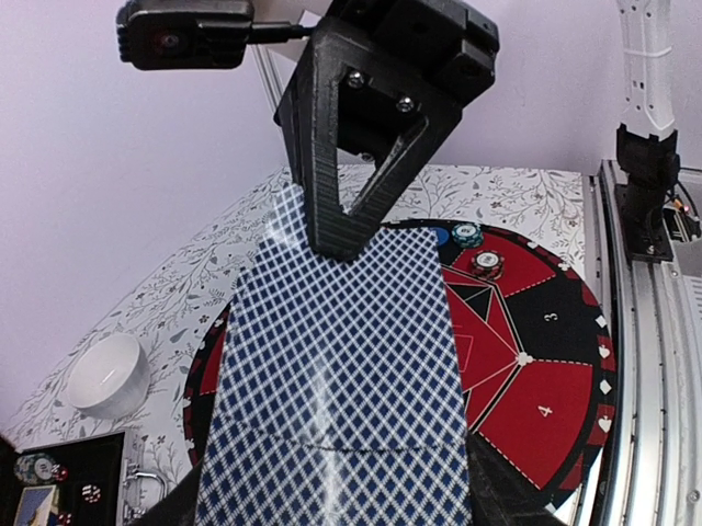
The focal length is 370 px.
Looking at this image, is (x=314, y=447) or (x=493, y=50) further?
(x=493, y=50)

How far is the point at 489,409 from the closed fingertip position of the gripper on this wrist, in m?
0.25

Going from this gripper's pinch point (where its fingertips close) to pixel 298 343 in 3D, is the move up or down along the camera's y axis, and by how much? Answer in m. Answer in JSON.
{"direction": "up", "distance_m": 0.031}

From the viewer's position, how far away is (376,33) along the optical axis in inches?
4.71

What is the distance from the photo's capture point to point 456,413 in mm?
80

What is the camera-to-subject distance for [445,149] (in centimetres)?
75.5

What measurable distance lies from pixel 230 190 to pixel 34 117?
1.513 ft

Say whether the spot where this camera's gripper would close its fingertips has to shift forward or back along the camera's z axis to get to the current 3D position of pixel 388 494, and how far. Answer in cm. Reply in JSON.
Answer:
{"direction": "back", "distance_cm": 2.7}

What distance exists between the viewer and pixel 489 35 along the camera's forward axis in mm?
118

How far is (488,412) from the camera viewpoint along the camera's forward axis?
295 millimetres

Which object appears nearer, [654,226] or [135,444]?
[135,444]

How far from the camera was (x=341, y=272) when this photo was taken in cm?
11.2

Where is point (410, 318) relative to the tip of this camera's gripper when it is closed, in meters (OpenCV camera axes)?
(0.017, -0.035, 0.007)

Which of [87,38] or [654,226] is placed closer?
[654,226]

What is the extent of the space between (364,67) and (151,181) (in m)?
0.64

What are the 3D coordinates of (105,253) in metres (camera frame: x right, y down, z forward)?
(-0.430, -0.008, 0.569)

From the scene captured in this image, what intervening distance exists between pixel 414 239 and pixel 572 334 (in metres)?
0.30

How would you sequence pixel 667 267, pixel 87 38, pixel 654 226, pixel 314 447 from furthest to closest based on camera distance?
pixel 87 38 → pixel 654 226 → pixel 667 267 → pixel 314 447

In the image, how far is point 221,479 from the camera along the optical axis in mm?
66

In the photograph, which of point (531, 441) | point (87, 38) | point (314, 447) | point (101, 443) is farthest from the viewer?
point (87, 38)

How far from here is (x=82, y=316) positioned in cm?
53.7

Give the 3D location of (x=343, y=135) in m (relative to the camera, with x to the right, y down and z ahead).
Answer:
(-0.002, -0.050, 0.146)

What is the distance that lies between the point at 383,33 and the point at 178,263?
0.64 meters

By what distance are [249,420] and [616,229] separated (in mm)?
545

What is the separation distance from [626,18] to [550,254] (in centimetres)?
30.6

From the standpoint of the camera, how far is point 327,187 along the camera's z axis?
11.7cm

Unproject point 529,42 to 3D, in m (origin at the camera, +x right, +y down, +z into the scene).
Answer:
(0.325, -0.388, 0.541)
